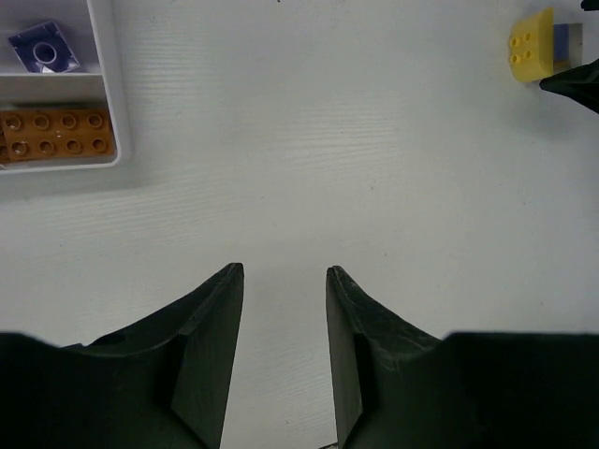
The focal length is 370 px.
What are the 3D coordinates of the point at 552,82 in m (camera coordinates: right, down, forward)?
(0.250, -0.143, 0.351)

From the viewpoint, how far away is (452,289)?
1.294ft

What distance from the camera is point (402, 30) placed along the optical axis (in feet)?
1.09

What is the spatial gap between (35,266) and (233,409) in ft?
0.68

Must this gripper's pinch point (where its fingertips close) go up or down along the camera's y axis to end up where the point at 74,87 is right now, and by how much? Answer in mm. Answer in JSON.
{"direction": "up", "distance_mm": 100}

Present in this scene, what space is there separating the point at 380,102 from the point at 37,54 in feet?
0.87

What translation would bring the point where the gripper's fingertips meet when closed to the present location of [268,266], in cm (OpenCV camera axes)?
(-1.9, 1.5, 17.8)

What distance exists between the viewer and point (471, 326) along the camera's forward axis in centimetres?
41.1

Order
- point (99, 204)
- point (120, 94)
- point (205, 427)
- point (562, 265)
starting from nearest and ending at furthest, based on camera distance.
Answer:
point (205, 427), point (120, 94), point (99, 204), point (562, 265)

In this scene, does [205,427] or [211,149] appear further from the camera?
[211,149]

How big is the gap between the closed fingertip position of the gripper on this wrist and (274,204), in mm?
176

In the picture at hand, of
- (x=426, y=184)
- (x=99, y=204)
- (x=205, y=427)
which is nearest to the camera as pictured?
(x=205, y=427)

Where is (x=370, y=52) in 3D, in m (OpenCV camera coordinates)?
(0.067, -0.159, 0.326)

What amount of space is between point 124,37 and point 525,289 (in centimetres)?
47.8

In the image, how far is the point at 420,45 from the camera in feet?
1.11

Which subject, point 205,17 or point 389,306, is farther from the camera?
point 389,306

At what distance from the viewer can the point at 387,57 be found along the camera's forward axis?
33.1 centimetres

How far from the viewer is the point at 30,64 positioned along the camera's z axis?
0.24m

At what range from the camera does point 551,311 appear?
0.45 metres

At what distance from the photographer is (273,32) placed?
0.979 ft

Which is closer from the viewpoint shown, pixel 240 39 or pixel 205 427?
pixel 205 427

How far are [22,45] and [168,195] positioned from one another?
0.13 m

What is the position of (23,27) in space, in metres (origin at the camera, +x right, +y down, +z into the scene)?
(-0.183, -0.136, 0.244)

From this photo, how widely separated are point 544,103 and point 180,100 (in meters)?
0.38

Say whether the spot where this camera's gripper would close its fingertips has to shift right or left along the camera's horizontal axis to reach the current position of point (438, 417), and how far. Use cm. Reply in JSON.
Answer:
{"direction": "right", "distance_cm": 2.1}

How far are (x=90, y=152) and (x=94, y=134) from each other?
0.042ft

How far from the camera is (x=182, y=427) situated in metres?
0.07
